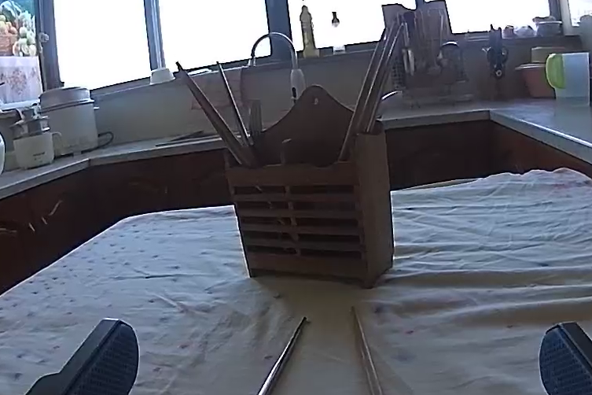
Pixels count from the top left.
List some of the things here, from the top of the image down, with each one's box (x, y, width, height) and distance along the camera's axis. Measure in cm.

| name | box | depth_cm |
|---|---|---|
| white rice cooker | [39, 87, 59, 70] | 188.4 |
| wooden utensil holder | [226, 124, 167, 163] | 44.1 |

